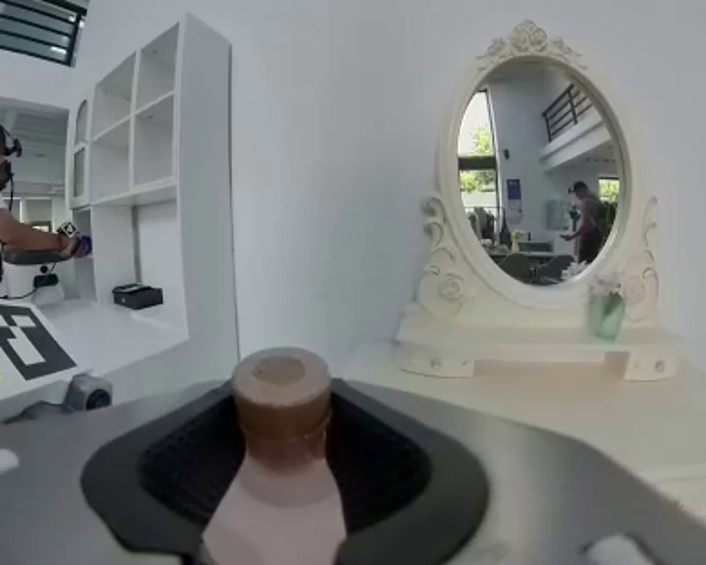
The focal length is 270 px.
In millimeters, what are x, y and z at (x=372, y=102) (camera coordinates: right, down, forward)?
(74, -502, 685)

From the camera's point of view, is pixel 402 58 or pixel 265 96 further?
pixel 265 96

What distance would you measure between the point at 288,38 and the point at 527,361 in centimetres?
118.2

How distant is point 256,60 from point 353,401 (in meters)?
1.128

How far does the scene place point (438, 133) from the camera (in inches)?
24.74

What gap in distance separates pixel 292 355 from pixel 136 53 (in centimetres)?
132.5

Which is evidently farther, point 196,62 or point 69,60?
point 69,60

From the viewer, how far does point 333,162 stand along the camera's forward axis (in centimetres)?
75.9

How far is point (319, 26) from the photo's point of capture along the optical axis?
0.667 metres

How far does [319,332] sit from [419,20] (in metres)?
0.991

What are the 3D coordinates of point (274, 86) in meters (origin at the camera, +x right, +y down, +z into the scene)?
(-0.243, -0.671, 0.762)

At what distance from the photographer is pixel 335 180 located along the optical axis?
0.770 meters

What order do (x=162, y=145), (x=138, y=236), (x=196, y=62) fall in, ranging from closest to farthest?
(x=196, y=62)
(x=162, y=145)
(x=138, y=236)

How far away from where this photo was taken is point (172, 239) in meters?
1.026

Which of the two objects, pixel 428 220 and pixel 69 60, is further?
pixel 69 60

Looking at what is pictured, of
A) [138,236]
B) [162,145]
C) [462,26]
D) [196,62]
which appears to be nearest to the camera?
[462,26]

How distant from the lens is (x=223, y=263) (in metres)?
0.898

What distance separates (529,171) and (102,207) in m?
1.642

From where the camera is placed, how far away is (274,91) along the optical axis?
0.767 meters

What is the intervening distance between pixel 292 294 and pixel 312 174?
394mm

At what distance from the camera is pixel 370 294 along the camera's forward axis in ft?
2.640

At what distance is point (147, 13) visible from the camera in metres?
0.869

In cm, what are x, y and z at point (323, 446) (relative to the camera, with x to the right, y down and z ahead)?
(-0.9, 6.6, 10.3)
